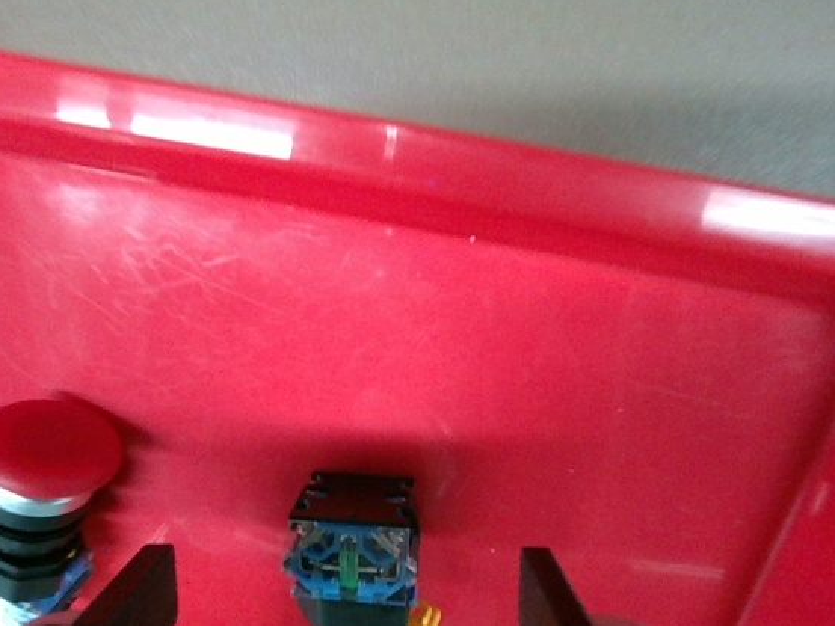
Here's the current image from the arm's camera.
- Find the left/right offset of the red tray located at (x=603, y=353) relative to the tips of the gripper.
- Maybe 7.0 centimeters to the right.
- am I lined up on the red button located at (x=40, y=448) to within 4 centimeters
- No
